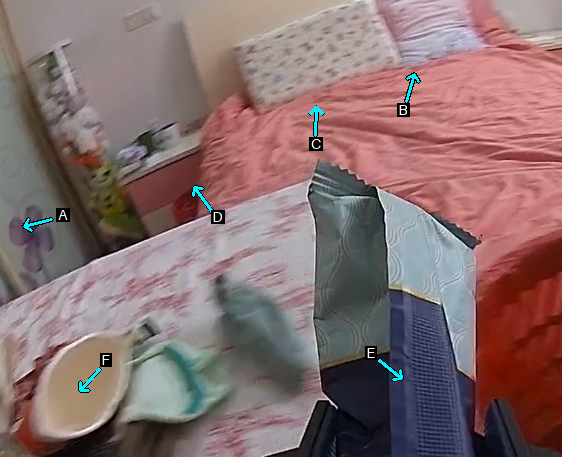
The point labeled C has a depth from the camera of 1.8m.
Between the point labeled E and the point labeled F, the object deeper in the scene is the point labeled F.
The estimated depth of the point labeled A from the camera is 1.9m.
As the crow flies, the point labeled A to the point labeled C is 1.3m.
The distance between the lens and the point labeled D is 2.1m.
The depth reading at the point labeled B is 1.9m.
